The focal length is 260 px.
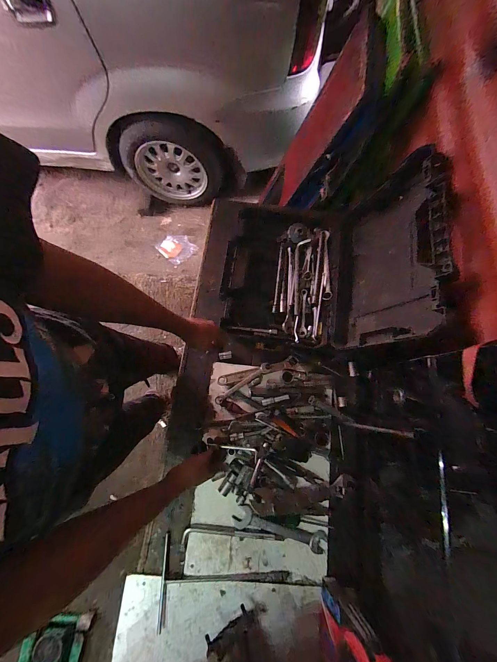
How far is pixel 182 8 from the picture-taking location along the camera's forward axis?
1.050m

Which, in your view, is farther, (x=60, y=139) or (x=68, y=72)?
(x=60, y=139)

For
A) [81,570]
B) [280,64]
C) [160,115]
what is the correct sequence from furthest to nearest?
[160,115], [280,64], [81,570]

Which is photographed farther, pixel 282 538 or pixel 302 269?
pixel 302 269

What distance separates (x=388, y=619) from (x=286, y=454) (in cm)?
41.3

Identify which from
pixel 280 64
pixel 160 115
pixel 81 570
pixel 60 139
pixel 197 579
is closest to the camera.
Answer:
pixel 81 570

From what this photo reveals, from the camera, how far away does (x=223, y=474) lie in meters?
0.693

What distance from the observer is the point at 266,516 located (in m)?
0.675

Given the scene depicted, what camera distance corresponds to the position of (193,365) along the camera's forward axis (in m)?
0.758

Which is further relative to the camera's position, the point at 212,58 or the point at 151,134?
the point at 151,134

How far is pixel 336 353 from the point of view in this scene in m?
0.780

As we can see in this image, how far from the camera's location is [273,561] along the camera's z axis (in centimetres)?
67.4

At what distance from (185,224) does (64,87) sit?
2.550ft

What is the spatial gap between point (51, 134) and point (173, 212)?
67.8 centimetres

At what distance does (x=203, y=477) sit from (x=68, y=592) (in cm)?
25.5

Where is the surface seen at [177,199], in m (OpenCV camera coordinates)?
(-0.465, -0.864, 1.719)

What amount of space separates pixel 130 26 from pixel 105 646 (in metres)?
2.595

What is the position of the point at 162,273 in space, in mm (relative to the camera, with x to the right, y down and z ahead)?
(-520, -346, 1575)

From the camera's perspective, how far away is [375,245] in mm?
756

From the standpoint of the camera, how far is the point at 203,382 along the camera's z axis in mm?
761

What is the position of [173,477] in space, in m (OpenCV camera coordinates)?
(-0.153, 0.299, 0.532)

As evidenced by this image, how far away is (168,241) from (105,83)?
74.5 centimetres

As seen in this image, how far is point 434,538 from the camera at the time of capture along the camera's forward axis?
0.655m
